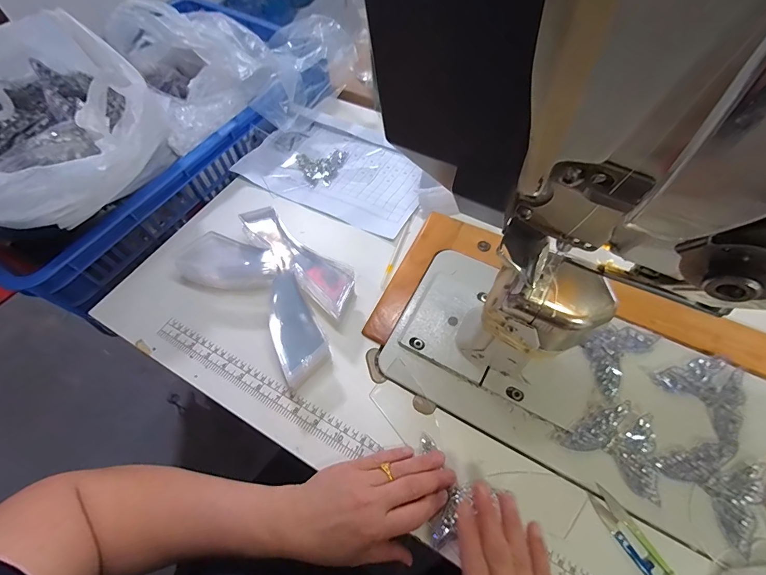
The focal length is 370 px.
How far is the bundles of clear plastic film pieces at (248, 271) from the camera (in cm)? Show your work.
Endpoints: (203, 234), (326, 360)
Real size ≈ 21.5 cm
Apparent size = √((326 - 203)² + (360 - 234)²) = 176 px
Depth = focal length · real size / apparent size = 370 · 21.5 / 176 = 45.2 cm
